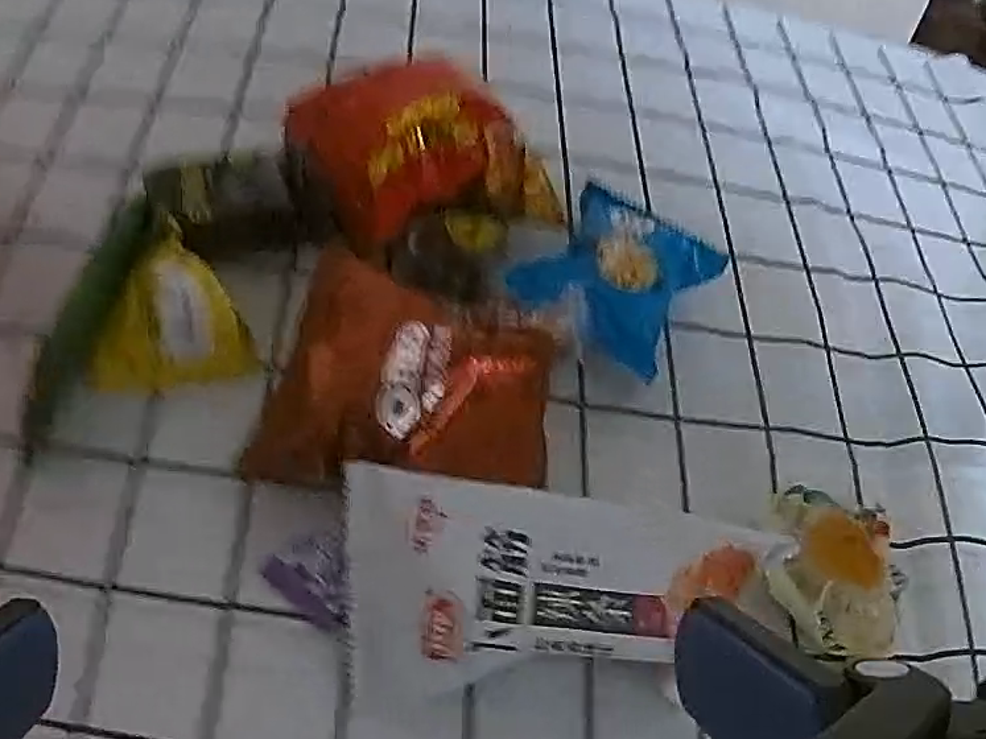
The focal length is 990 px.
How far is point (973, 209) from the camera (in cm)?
47.5
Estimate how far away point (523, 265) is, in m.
0.370
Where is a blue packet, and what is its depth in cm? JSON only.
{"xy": [624, 259], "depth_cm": 35.8}
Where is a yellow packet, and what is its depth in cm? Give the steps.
Position in the image: (177, 330)
Edges: (154, 244), (176, 384)
Apparent span = √((176 - 154)² + (384 - 244)²) = 142 px
Actual span ≈ 4.9 cm
Depth = focal length · actual span / apparent span = 990 · 4.9 / 142 = 34.2 cm
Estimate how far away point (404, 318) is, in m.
0.319
